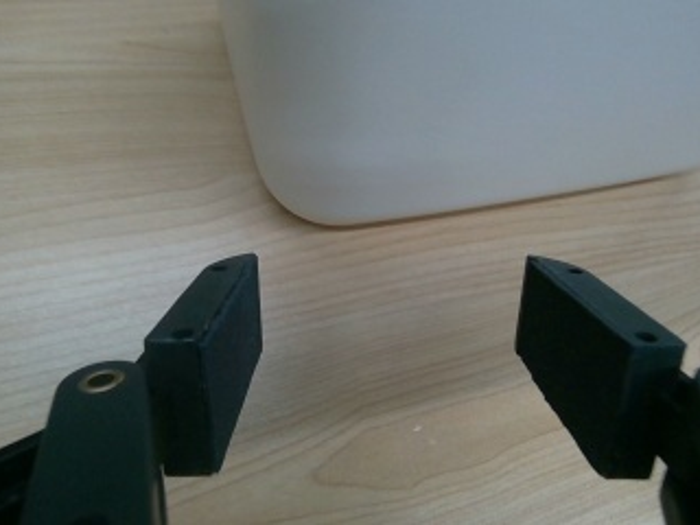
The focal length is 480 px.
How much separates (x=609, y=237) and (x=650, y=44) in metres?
0.107

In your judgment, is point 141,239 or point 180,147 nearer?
point 141,239

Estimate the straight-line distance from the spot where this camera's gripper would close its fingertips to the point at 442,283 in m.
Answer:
0.095

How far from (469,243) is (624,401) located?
14.7 centimetres

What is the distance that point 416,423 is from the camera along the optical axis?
0.569 feet

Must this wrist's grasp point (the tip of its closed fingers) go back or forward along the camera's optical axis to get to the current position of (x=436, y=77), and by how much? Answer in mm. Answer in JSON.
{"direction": "forward", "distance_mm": 21}

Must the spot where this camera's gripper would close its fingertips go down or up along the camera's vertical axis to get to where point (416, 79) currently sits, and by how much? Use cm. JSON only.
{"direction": "up", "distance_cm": 5.9}

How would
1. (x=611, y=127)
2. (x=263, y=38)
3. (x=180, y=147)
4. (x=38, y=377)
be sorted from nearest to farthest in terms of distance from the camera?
(x=263, y=38)
(x=38, y=377)
(x=611, y=127)
(x=180, y=147)

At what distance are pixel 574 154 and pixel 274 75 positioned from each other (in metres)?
0.127

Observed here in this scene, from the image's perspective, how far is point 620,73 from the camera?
0.154m

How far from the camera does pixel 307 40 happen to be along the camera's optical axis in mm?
121

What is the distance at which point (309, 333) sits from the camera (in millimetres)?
183

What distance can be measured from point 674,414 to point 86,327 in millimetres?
175

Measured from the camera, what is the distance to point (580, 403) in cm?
8.3

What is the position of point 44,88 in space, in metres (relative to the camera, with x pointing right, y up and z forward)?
(-0.142, 0.081, 0.219)

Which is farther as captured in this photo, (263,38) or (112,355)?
(112,355)

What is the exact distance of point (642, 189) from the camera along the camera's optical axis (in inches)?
9.87

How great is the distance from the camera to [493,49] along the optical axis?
12.9 cm

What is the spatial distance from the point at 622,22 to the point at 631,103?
48mm

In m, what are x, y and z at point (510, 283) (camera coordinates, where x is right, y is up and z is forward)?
(0.071, -0.009, 0.209)

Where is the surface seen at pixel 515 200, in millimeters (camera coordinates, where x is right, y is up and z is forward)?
(76, 29, 218)

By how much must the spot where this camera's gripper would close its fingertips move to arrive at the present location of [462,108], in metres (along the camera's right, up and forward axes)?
(0.027, 0.056, 0.036)

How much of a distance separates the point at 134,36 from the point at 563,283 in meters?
0.249

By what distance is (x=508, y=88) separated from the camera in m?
0.147

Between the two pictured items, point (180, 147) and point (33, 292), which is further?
point (180, 147)

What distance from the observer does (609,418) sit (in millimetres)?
75

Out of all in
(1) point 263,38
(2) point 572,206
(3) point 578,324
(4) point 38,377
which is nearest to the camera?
(3) point 578,324
